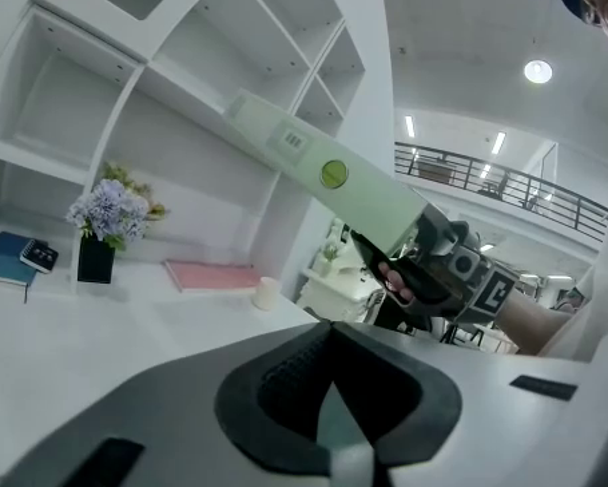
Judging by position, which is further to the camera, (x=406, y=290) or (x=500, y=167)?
(x=500, y=167)

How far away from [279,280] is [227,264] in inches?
9.69

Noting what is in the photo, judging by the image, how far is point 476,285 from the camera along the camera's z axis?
0.156m

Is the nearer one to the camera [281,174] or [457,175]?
[281,174]

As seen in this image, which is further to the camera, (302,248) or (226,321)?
(302,248)

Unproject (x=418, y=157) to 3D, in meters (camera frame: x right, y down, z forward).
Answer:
(2.452, -1.854, 3.667)

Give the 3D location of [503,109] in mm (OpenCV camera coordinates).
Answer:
(4114, -2790, 2456)

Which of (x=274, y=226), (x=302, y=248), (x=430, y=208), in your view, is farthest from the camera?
(x=302, y=248)

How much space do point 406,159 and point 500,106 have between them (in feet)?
8.170

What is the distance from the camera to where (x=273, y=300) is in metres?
0.710

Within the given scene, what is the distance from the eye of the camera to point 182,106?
0.452 m

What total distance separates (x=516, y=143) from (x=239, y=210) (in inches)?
217.97

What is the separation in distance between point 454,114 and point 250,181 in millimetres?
4821

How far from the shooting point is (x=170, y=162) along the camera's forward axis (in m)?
0.579

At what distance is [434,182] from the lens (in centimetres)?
337.7

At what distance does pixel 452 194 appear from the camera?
10.495 feet

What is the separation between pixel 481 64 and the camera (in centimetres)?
223.5

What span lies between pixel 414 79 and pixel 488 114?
1.803 meters

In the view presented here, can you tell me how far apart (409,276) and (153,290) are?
627 mm

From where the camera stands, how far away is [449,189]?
3.223 metres

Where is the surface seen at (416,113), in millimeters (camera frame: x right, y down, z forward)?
(2462, -2930, 3541)

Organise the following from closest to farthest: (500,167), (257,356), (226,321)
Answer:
1. (257,356)
2. (226,321)
3. (500,167)

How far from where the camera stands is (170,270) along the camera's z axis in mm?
637
